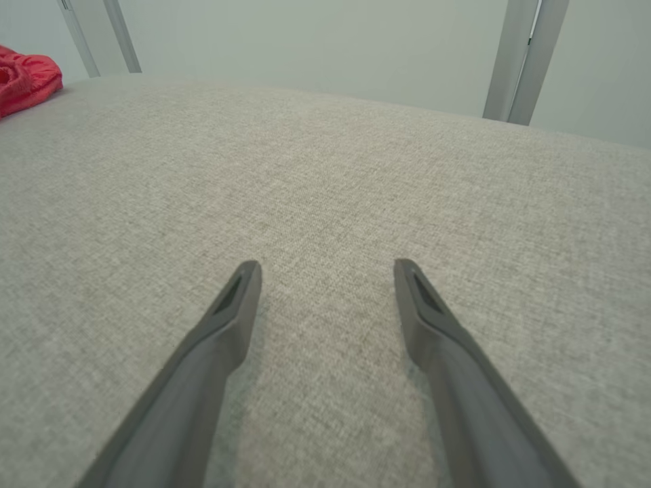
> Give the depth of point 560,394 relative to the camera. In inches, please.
3.4 inches
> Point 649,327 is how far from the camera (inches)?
3.9 inches
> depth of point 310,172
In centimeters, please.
17.7 centimeters
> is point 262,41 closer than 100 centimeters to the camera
yes
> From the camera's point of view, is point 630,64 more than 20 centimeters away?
yes
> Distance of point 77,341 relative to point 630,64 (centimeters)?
61.6 centimeters
